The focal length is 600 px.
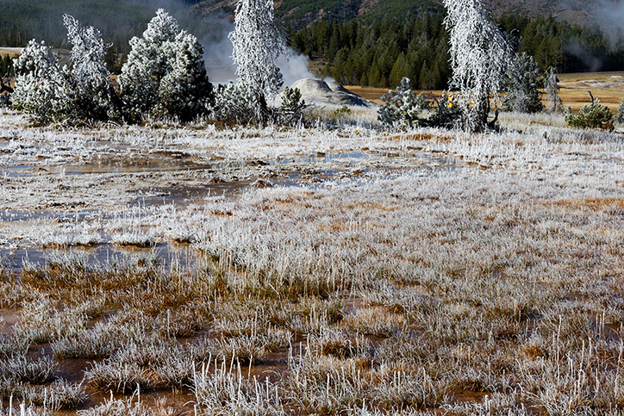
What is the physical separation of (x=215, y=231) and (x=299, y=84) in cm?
3883

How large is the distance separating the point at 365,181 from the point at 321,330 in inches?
395

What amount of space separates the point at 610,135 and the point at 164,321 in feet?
89.3

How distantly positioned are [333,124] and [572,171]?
15930 millimetres

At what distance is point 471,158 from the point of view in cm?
2065

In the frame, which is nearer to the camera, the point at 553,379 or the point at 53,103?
the point at 553,379

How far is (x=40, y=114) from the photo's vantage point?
31.8 metres

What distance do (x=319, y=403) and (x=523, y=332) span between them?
8.15 ft

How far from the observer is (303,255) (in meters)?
7.92

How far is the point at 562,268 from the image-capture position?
7848 mm

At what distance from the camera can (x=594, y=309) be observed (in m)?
6.47

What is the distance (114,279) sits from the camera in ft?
23.9

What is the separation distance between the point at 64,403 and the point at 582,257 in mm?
6933

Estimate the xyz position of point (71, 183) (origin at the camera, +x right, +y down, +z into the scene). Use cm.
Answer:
(-620, -62, 1503)

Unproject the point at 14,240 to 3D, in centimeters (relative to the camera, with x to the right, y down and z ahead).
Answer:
(-475, 52, 927)

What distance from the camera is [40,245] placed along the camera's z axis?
354 inches

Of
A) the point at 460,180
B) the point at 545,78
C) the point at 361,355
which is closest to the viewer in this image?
the point at 361,355

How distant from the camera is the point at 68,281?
23.6ft

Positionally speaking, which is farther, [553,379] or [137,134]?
[137,134]

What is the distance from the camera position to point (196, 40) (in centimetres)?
3121

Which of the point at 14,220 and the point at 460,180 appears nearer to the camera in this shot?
the point at 14,220

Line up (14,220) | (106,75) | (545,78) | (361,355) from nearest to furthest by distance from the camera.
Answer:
(361,355) < (14,220) < (106,75) < (545,78)

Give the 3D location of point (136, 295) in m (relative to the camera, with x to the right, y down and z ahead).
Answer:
(-2.02, 1.01, 6.77)
